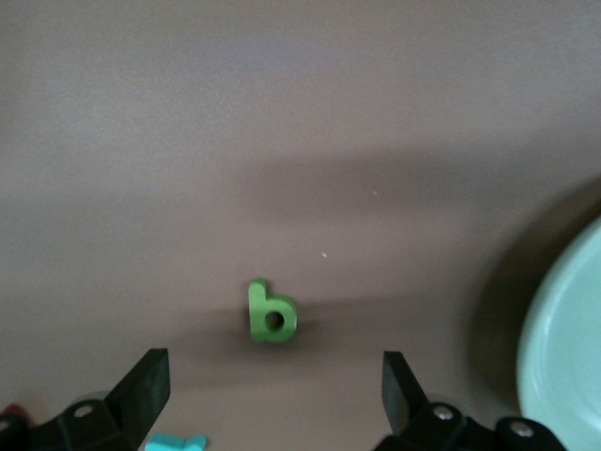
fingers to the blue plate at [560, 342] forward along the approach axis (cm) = 2.1
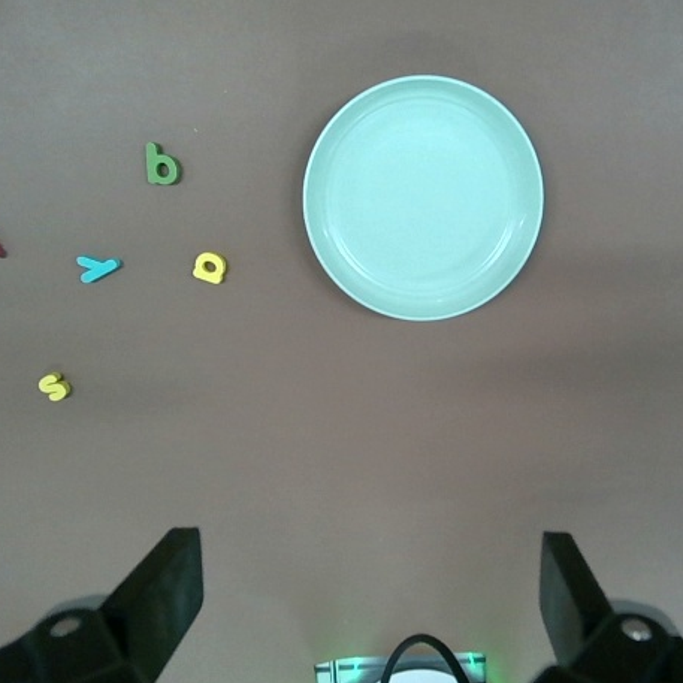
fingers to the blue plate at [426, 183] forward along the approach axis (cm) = 34.6
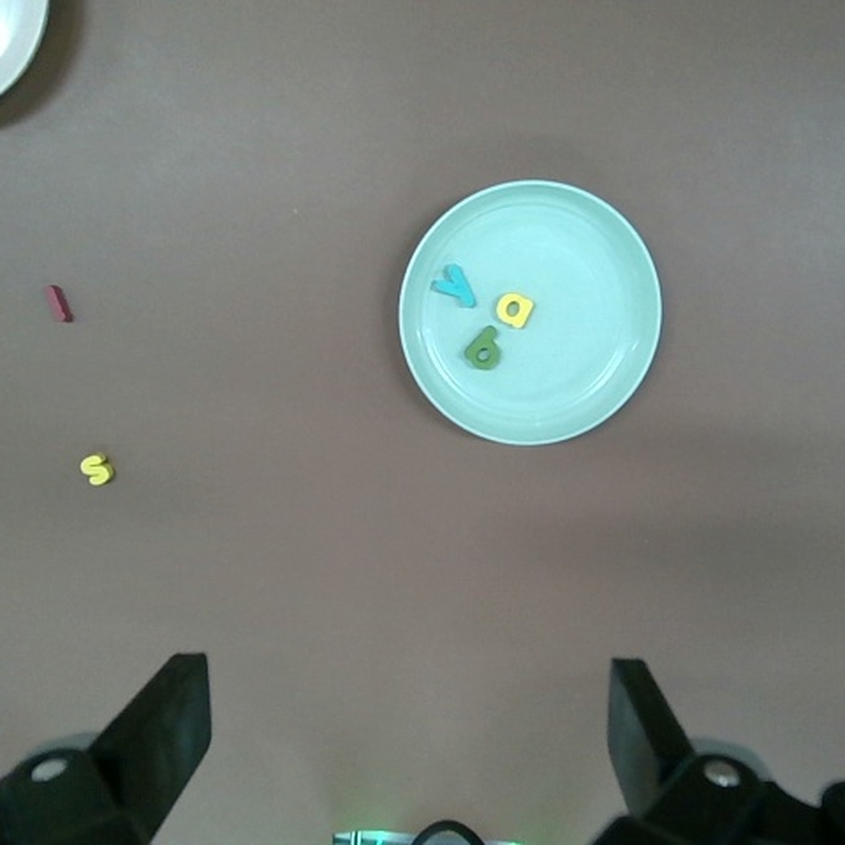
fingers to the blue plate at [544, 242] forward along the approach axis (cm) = 37.6
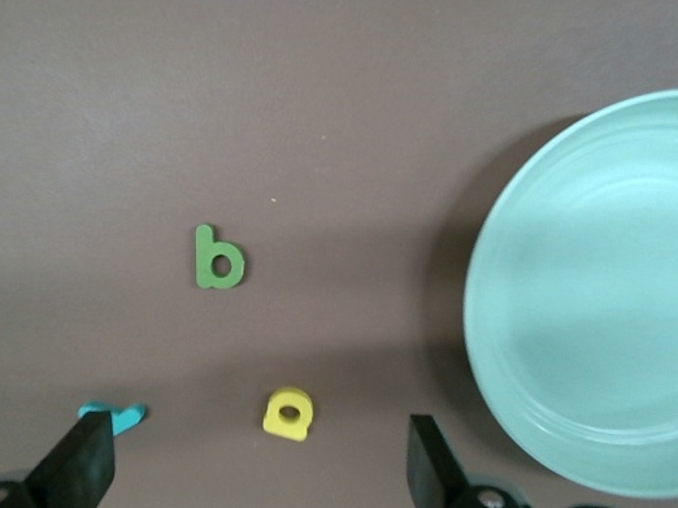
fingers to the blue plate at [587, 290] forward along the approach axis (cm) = 9.5
